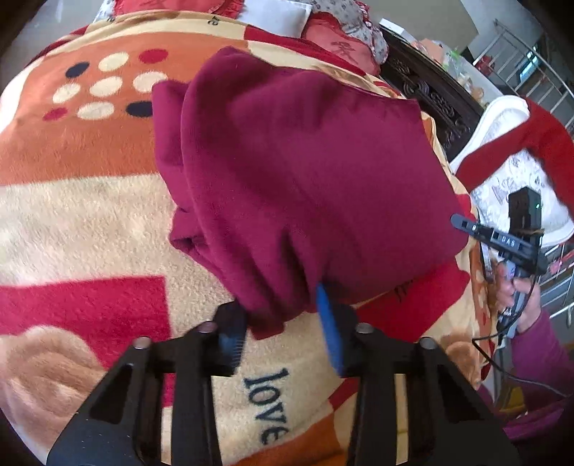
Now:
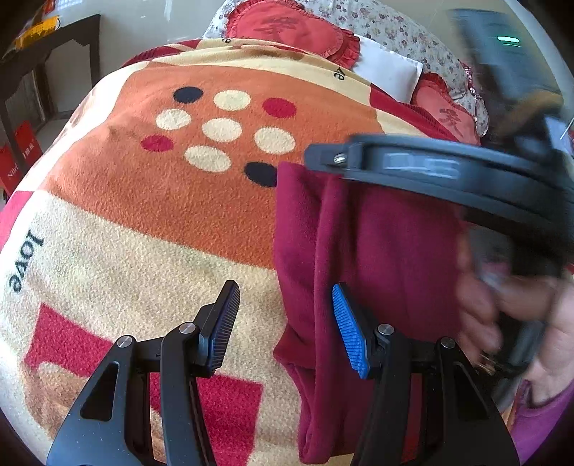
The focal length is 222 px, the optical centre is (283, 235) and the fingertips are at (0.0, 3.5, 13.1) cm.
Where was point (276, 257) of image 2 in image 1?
[157, 160]
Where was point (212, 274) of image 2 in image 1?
[105, 191]
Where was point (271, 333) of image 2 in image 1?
[162, 225]
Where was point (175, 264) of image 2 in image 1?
[75, 193]
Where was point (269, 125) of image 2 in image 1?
[145, 71]
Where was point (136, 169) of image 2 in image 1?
[39, 137]
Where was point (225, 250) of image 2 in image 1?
[114, 170]
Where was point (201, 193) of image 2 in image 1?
[91, 135]
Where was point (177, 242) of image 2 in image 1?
[75, 176]
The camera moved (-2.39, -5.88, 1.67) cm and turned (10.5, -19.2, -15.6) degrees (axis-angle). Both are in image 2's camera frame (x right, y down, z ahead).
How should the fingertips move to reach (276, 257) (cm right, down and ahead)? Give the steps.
Match in image 1: (157, 160)
Lens distortion: too large to triangulate
Depth by eye ≈ 14.6 cm
Right of the camera = (x - centre x) × depth / focal length = (276 - 283) × 14.6 / 222 = -0.5 cm
Down from the camera = (y - centre y) × depth / focal length = (257 - 235) × 14.6 / 222 = 1.4 cm
Offset = (right, down, depth) - fingertips = (-0.5, 1.4, 14.6) - (0.0, 3.5, 13.1) = (-0.5, -2.1, 1.5) cm
Between the fingers? no
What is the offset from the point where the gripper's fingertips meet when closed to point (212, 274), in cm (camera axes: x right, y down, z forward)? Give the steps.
Match in image 1: (105, 191)
Lens distortion: too large to triangulate
Depth by eye ≈ 14.0 cm
Right of the camera ≈ -4.7 cm
Down from the camera ≈ 2.6 cm
Offset = (right, down, depth) - fingertips = (-4.7, 2.6, 14.0) - (0.0, 3.5, 13.1) = (-4.7, -0.9, 0.9) cm
Between the fingers? maybe
